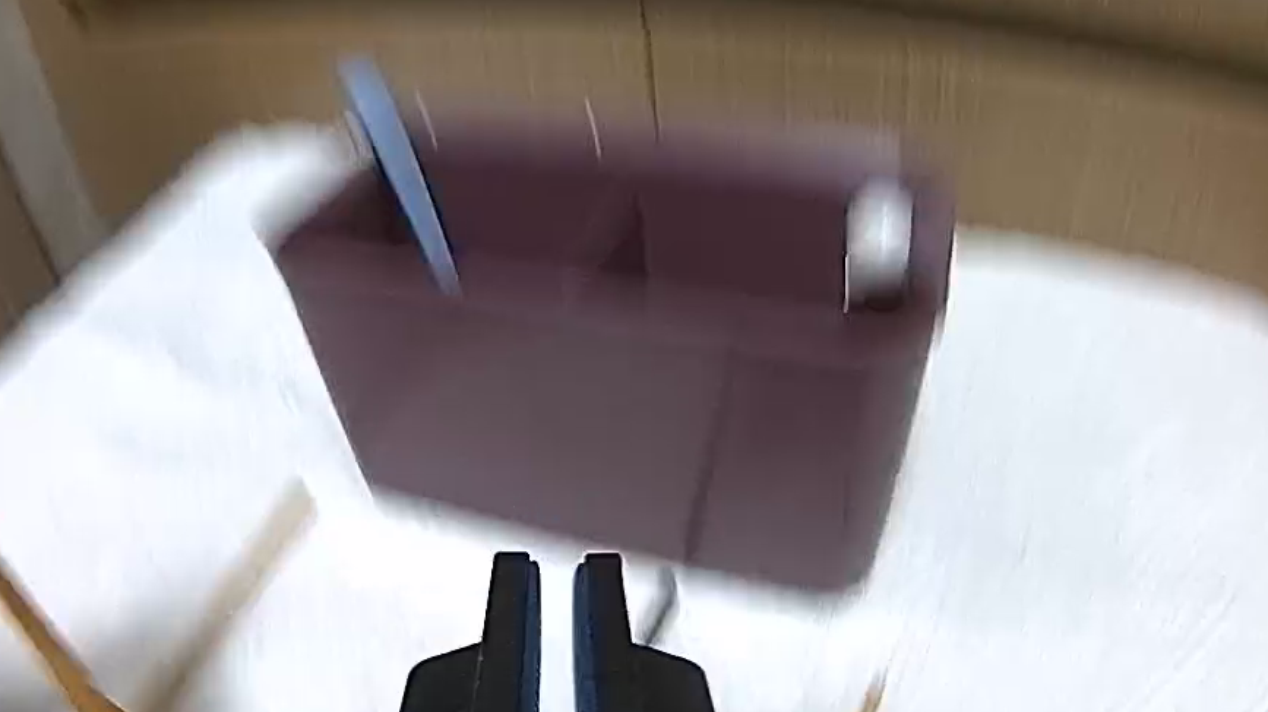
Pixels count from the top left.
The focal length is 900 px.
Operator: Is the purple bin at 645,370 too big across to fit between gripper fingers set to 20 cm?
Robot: no
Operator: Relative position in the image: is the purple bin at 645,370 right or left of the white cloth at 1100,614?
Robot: left
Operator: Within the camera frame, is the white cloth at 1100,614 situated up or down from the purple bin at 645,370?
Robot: down
